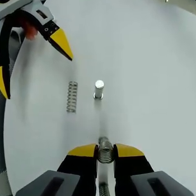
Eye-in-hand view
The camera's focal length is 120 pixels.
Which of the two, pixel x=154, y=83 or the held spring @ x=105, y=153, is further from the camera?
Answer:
pixel x=154, y=83
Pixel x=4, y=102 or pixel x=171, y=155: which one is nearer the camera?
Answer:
pixel x=171, y=155
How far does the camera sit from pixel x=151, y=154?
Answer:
roughly 0.181 meters
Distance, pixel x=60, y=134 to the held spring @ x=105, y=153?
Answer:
roughly 0.104 meters
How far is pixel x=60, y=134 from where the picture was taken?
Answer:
roughly 0.189 meters
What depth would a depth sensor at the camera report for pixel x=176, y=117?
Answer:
roughly 0.200 meters
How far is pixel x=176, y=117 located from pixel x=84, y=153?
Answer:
roughly 0.202 meters
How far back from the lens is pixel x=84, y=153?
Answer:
roughly 0.090 meters
